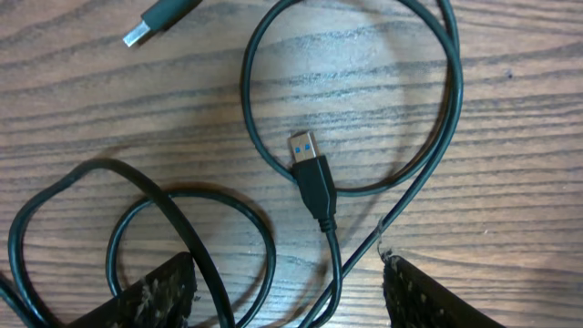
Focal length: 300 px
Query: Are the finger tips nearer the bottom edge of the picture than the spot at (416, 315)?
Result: No.
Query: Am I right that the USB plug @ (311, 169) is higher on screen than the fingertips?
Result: Yes.
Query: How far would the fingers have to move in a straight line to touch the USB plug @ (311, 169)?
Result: Close to 6 centimeters.
